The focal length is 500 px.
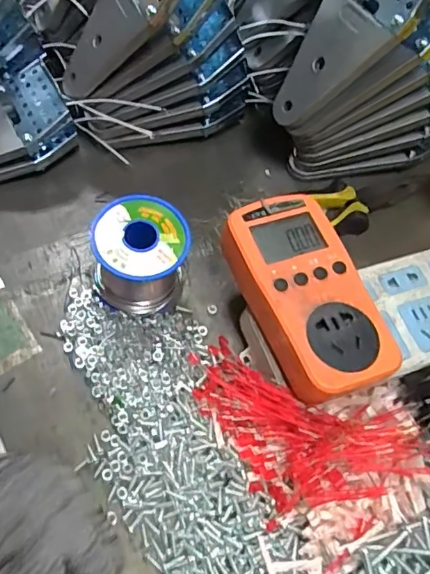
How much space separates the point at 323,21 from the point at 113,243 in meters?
0.218

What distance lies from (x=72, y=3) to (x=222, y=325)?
0.280m

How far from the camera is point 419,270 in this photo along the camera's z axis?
0.387 meters

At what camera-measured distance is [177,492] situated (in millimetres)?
314

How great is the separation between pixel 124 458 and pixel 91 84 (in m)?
0.273

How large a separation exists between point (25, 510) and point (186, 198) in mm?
294

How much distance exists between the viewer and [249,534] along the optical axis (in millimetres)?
312

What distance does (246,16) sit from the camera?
414 millimetres

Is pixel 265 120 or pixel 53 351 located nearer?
pixel 53 351

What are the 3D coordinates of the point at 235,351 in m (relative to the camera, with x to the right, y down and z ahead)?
(0.012, 0.044, 0.364)

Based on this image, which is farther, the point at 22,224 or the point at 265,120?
the point at 265,120

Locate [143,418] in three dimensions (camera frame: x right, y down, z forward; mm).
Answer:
(-48, 85, 331)

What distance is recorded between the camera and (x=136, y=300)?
357mm

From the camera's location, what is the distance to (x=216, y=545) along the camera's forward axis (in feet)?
1.008

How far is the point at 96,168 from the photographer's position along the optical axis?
429 millimetres

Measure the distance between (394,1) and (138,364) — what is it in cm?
28.8

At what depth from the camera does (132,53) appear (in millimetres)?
353

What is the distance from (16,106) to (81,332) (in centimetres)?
19.5

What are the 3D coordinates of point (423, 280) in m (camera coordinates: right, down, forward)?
(0.144, -0.006, 0.384)

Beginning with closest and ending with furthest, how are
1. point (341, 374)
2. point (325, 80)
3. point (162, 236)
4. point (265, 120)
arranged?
point (341, 374), point (162, 236), point (325, 80), point (265, 120)

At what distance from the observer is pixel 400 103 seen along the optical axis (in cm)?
39.5

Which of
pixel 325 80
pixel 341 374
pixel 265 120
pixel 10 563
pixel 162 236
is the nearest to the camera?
pixel 10 563

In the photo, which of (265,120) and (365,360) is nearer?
(365,360)
